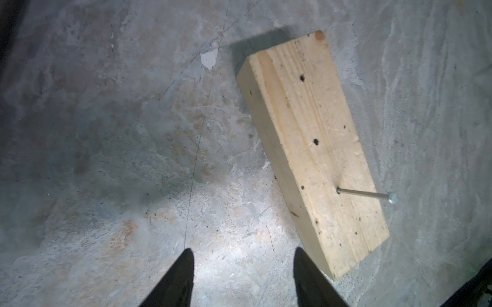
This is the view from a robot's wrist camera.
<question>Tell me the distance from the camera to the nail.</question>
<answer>about 0.129 m</answer>
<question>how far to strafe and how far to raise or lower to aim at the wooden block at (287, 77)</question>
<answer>0.038 m right, 0.078 m up</answer>
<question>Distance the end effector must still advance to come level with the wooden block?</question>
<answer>about 0.094 m</answer>
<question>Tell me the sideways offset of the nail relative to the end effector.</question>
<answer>0.092 m right</answer>
